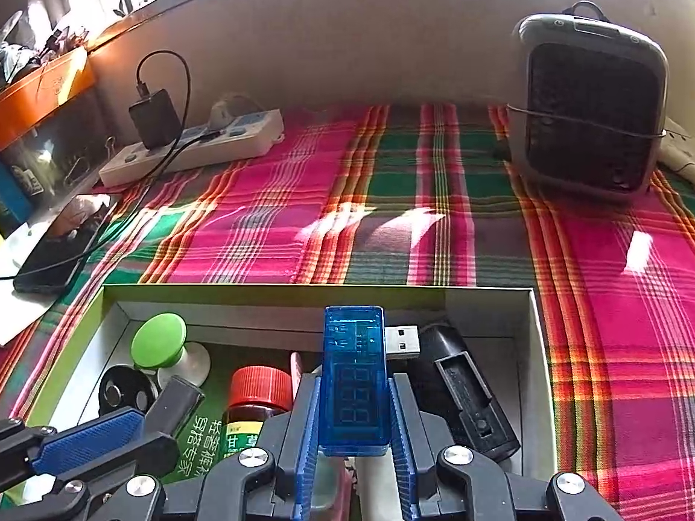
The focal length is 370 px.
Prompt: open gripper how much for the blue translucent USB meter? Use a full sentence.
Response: The breadth of the blue translucent USB meter is about 0.022 metres.

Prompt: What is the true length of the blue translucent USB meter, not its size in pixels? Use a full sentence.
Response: The real-world length of the blue translucent USB meter comes to approximately 0.053 metres.

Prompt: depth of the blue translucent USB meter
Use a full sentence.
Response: The blue translucent USB meter is at a depth of 0.121 metres.

